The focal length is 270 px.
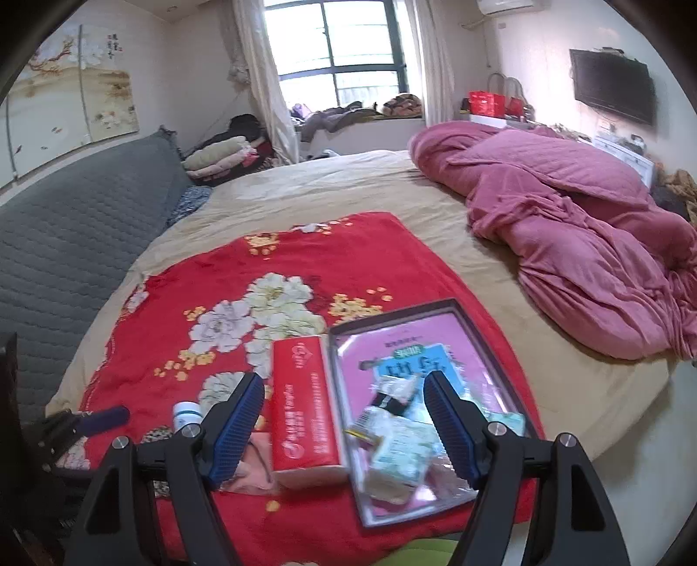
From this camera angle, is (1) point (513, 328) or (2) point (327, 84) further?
(2) point (327, 84)

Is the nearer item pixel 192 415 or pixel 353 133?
pixel 192 415

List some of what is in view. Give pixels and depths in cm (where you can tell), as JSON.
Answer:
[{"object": "tan bed", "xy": [348, 183], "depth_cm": 111.2}, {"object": "long red box", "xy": [302, 413], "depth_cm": 26.3}, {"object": "pink quilt", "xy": [588, 235]}, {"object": "wall painting", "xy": [69, 96]}, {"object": "soft packets", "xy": [398, 453], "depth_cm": 23.1}, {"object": "tray", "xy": [475, 331], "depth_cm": 37.9}]

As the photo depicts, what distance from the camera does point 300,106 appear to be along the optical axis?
2.498 m

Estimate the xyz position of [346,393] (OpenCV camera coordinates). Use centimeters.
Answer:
(0.2, 12.6, 36.4)

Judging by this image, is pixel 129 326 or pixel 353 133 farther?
pixel 353 133

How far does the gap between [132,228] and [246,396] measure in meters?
1.335

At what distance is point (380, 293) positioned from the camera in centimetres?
51.6

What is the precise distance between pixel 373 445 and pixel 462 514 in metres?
0.142

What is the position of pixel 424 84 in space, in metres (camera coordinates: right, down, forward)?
(0.840, -2.364, 2.050)

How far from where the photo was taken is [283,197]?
109.5cm

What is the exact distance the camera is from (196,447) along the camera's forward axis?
6.6 centimetres

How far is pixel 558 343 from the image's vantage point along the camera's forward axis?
352 millimetres

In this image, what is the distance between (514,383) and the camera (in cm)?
31.2

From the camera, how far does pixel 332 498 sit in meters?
0.252

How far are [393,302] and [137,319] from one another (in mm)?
668

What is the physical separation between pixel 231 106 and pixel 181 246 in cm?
214.4

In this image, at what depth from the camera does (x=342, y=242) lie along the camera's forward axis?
669 millimetres
